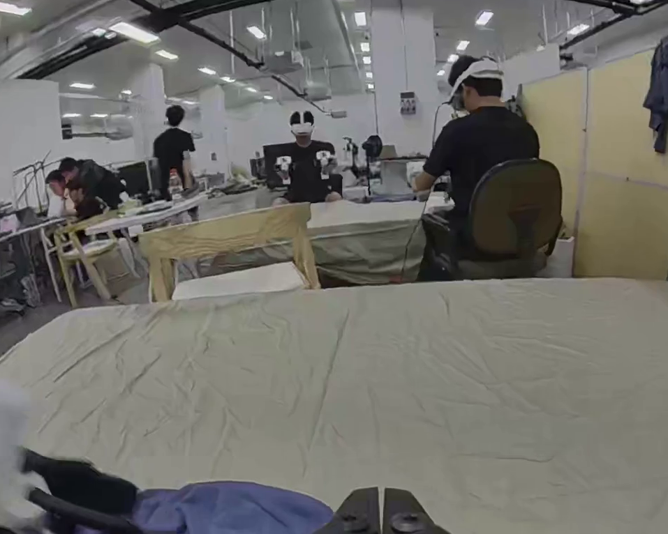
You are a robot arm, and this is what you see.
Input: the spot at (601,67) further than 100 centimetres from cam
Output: Yes
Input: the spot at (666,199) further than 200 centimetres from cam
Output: No
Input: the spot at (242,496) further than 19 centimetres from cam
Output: Yes
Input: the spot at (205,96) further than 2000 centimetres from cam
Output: No
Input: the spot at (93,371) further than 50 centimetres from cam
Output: Yes
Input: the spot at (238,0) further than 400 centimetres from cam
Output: Yes
